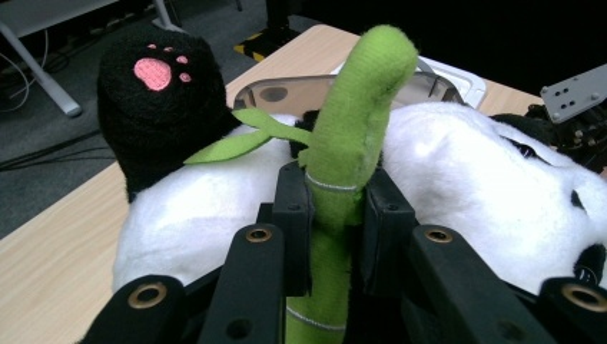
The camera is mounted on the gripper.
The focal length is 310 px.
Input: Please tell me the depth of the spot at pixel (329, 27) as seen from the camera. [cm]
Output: I'd say 68.1 cm.
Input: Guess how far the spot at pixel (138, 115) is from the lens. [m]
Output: The depth is 0.092 m.
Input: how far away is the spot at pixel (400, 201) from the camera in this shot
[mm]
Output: 80 mm.
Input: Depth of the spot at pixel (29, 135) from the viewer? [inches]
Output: Close to 56.3 in.
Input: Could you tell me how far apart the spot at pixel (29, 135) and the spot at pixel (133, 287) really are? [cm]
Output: About 185.9 cm.
